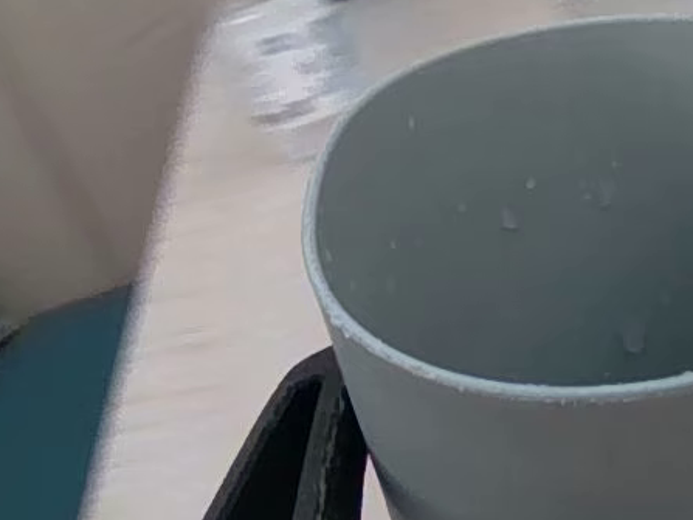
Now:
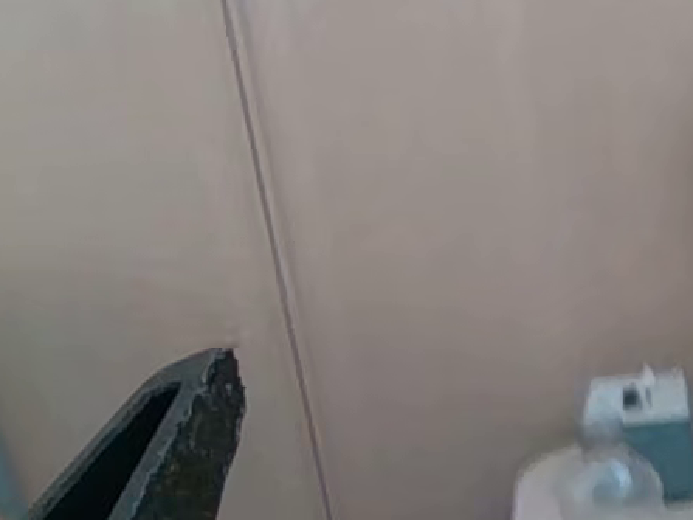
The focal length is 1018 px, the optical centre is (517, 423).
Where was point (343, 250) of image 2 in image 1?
out of view
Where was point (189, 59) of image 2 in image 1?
out of view
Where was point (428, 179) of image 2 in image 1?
out of view
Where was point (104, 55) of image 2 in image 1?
out of view
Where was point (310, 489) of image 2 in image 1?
out of view
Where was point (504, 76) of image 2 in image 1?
out of view
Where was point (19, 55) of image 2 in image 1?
out of view
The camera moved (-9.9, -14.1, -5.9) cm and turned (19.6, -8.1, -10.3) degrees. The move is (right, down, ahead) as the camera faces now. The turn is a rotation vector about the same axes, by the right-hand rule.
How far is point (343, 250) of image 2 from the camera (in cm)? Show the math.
Same point in image 1: out of view, so can't triangulate
Estimated depth ≈ 117.8 cm
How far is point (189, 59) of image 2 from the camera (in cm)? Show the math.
Same point in image 1: out of view, so can't triangulate
Estimated depth ≈ 110.9 cm
